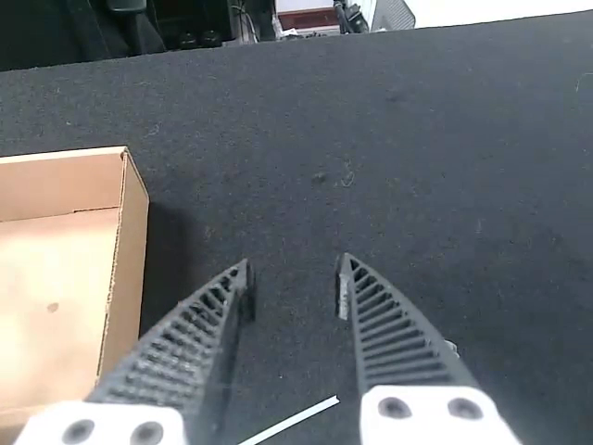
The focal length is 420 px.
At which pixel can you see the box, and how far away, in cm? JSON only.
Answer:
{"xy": [131, 195], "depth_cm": 24.9}

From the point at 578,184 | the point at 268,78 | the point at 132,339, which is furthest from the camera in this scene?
the point at 268,78

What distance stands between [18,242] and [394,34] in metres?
0.36

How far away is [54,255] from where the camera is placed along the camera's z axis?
267 mm

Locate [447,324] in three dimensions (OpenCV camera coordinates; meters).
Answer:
(0.088, 0.060, 0.237)

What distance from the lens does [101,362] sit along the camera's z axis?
17.8cm

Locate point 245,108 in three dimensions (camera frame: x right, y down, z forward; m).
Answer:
(-0.039, -0.089, 0.347)

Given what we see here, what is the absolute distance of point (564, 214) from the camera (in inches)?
10.87

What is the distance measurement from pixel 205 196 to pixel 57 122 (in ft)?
0.49

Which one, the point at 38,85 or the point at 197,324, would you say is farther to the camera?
the point at 38,85

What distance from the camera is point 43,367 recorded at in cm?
22.8

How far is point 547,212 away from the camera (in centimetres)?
27.8

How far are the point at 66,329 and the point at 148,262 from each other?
57 millimetres

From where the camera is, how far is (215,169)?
30.9cm

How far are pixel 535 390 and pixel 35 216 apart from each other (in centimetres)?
31.6

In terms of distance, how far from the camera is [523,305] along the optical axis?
0.792 feet

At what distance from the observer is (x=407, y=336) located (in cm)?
9.9

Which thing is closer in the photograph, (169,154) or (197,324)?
(197,324)
